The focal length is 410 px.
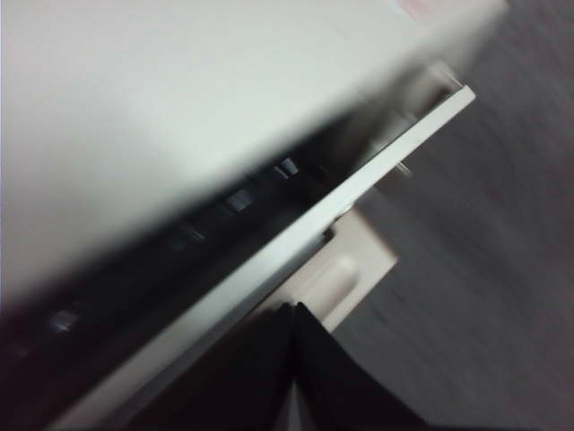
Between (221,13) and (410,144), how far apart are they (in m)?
0.089

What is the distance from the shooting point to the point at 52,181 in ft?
0.361

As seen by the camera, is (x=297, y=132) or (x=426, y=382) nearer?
(x=297, y=132)

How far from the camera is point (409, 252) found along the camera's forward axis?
13.77 inches

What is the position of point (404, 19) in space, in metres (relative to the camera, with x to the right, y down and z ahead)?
(0.046, -0.081, 0.169)

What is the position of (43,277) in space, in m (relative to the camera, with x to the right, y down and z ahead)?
(-0.063, 0.016, 0.103)

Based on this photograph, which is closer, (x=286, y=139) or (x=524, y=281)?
(x=286, y=139)

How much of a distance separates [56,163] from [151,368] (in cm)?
6.2

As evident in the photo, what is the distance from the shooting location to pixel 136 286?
13.9 centimetres

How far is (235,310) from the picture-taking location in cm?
12.7

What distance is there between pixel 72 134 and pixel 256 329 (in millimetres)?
86

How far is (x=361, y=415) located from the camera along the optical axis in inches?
2.63

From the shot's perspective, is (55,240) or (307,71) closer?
(55,240)

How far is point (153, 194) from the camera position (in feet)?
0.375

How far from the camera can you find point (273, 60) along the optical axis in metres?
0.144

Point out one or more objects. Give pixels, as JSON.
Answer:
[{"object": "handle", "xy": [346, 274]}]

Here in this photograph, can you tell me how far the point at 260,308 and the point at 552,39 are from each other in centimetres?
59.7

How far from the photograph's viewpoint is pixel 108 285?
0.126 meters
